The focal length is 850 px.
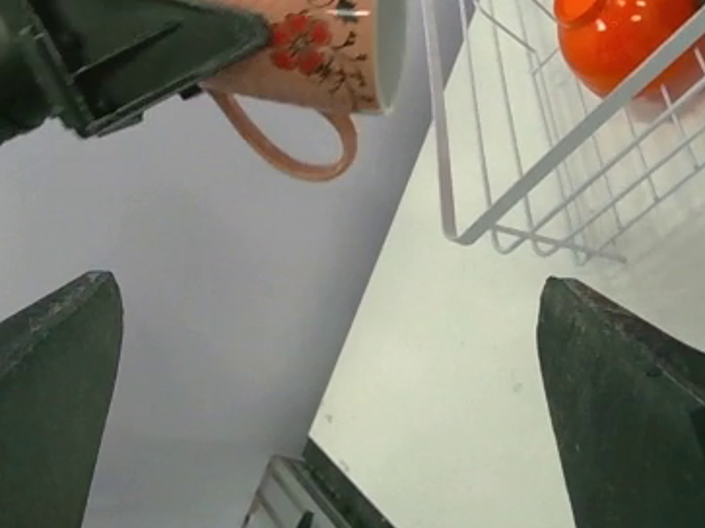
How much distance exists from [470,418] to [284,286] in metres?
0.303

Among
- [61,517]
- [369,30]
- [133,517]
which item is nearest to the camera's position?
[61,517]

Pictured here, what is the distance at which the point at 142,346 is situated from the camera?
828 millimetres

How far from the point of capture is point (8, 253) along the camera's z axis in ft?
2.523

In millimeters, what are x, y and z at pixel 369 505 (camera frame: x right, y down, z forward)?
(14, 195, 706)

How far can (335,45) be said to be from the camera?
32.2 cm

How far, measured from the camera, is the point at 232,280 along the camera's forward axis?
0.851 meters

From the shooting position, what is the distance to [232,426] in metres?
0.875

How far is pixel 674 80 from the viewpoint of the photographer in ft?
1.739

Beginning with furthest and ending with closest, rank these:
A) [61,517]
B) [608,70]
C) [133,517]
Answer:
[133,517] → [608,70] → [61,517]

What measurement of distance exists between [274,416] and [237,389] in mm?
51

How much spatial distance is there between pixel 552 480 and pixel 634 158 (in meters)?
0.214

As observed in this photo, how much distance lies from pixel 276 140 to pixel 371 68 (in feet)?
1.623

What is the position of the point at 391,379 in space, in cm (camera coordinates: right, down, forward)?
(3.4, 9.9, 74.8)

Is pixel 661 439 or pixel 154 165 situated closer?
pixel 661 439

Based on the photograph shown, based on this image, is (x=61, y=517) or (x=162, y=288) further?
(x=162, y=288)

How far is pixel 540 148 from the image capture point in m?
0.658

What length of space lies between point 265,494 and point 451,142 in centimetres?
40.3

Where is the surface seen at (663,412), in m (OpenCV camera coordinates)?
(0.034, 0.016, 0.094)

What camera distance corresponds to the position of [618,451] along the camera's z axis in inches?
4.32

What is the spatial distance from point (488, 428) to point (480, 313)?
0.308ft

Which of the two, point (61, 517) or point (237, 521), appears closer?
point (61, 517)

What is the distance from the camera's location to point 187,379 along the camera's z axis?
0.850 metres
